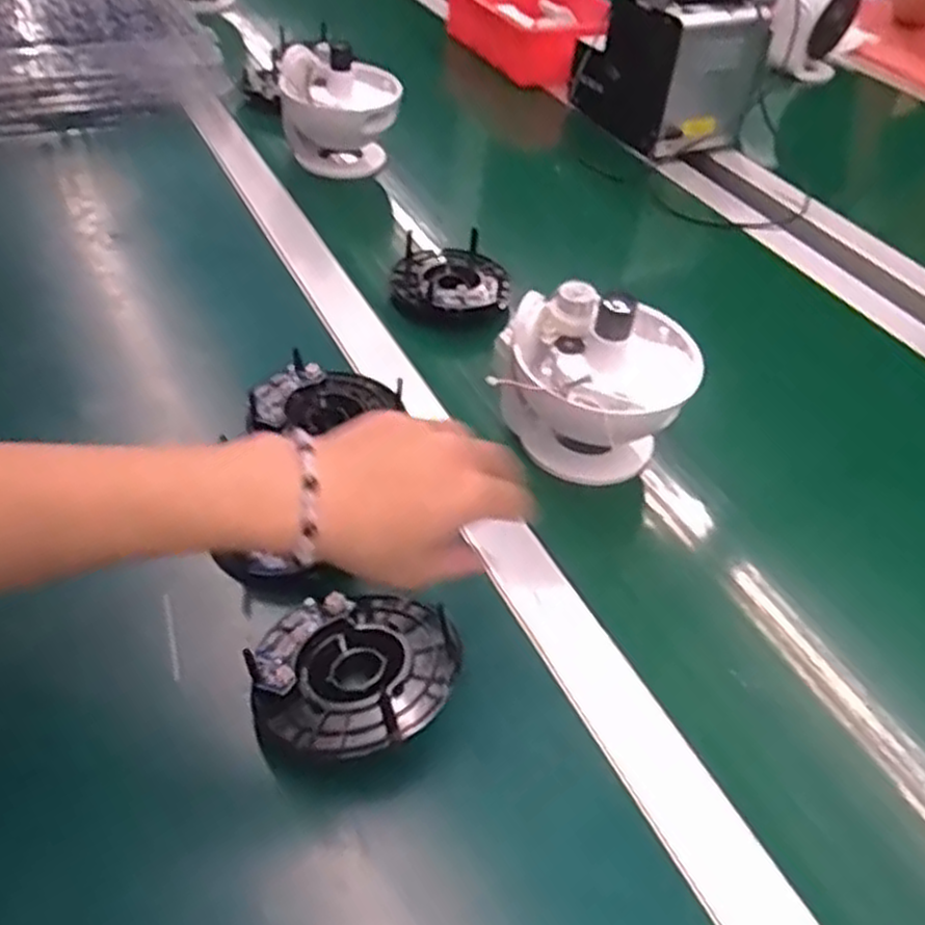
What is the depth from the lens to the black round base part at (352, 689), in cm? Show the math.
Edge pixels: (245, 664), (461, 664)
Actual span across the view ≈ 10.5 cm
Span in the image = 461 − 245 = 216 px
Focal length ≈ 830 px
Depth = focal length × actual span ÷ span in the image = 830 × 10.5 ÷ 216 = 40.3 cm
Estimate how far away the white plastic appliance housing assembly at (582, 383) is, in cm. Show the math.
Edge pixels: (511, 315), (676, 418)
Actual span across the view ≈ 12.8 cm
Span in the image = √((676 − 511)² + (418 − 315)²) = 195 px
Depth = focal length × actual span ÷ span in the image = 830 × 12.8 ÷ 195 = 54.5 cm
